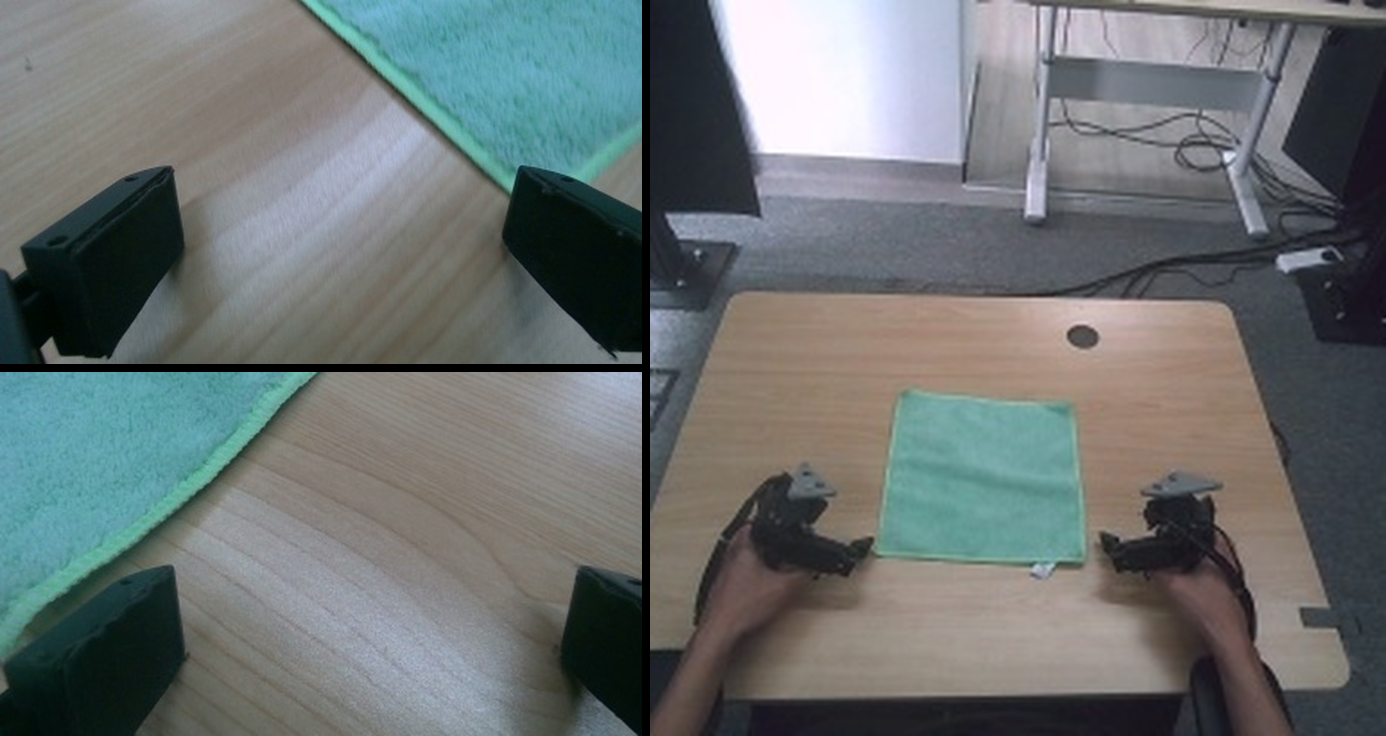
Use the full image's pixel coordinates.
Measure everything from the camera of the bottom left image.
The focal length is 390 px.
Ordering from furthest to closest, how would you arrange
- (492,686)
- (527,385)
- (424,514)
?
(527,385)
(424,514)
(492,686)

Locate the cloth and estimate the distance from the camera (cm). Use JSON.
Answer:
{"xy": [92, 449], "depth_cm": 12.4}

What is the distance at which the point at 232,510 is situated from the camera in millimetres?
114

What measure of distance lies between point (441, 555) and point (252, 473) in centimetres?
6.1

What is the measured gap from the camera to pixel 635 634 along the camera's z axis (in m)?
0.06

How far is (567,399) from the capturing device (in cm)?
12.9

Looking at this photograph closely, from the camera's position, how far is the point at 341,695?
91 millimetres

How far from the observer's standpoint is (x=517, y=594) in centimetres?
10.0

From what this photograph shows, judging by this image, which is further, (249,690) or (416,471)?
(416,471)

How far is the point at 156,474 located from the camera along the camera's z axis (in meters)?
0.12

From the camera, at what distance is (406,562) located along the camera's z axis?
0.346 ft

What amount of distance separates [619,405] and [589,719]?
10.5cm

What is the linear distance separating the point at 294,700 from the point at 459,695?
39 millimetres

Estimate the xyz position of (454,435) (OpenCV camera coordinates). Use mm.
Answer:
(43, -38, 124)

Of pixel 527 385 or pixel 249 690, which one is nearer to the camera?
pixel 249 690

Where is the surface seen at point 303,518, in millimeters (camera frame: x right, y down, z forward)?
(-5, -10, 112)

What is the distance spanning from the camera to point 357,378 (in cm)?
13.7

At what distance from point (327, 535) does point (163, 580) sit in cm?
4.7
